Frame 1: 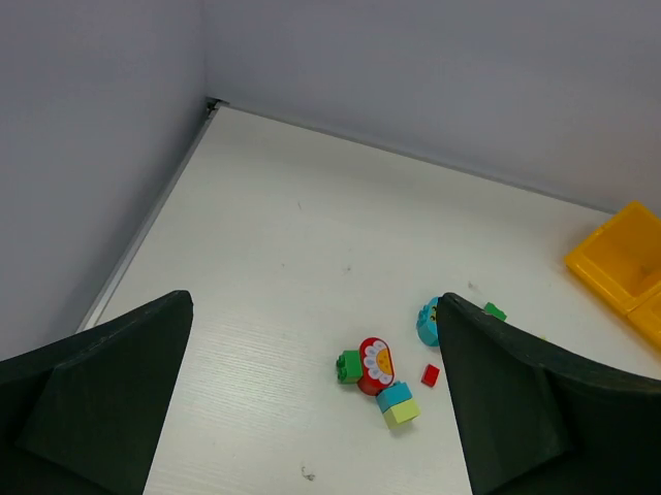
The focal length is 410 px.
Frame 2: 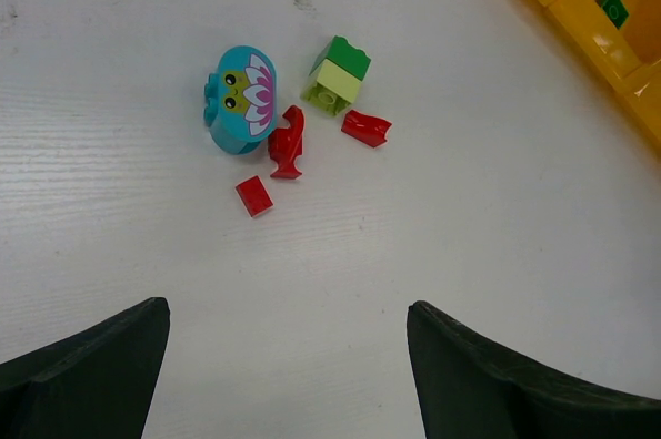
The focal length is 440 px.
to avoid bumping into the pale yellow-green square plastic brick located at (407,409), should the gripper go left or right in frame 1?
left
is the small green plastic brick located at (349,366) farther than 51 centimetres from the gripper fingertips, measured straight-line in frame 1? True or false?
false
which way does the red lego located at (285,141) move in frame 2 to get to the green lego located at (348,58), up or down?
up
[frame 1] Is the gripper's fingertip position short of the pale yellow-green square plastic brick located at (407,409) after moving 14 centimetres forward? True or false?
false
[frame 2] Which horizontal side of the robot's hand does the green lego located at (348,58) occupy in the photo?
right
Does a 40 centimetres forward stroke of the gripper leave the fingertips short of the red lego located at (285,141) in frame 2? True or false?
false
